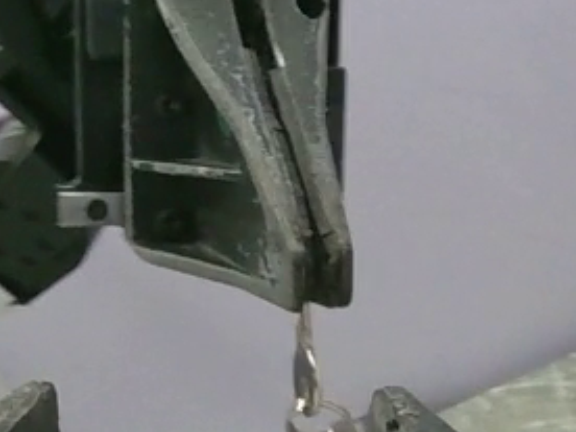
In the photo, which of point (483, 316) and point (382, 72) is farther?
point (483, 316)

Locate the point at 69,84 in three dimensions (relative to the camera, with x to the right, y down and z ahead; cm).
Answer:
(-7.7, -4.6, 32.0)

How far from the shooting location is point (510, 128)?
721 millimetres

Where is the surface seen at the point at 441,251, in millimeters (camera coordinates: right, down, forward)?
(128, 31, 770)

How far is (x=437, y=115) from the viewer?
0.717 meters

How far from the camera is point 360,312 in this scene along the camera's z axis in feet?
2.613

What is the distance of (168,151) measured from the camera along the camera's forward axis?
23.2 centimetres

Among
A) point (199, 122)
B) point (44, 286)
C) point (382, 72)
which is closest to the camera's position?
point (199, 122)

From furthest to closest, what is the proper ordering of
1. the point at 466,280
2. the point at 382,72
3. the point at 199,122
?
the point at 466,280 > the point at 382,72 > the point at 199,122

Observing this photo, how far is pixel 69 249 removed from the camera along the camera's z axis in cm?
36.1

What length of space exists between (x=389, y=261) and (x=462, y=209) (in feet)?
0.246

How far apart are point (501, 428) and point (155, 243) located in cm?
58.7

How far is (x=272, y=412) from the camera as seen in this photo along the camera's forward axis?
2.786 ft

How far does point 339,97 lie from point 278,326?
56.4 cm

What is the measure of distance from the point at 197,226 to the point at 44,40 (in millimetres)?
119

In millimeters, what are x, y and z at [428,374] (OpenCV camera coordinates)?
(128, 146, 827)

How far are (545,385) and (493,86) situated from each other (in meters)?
0.258

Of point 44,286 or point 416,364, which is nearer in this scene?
point 44,286

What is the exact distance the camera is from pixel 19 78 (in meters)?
0.318

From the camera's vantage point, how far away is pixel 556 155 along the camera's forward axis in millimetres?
733

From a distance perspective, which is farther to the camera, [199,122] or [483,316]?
[483,316]

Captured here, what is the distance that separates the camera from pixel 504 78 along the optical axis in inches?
27.71

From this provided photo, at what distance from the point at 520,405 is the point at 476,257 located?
0.429 ft
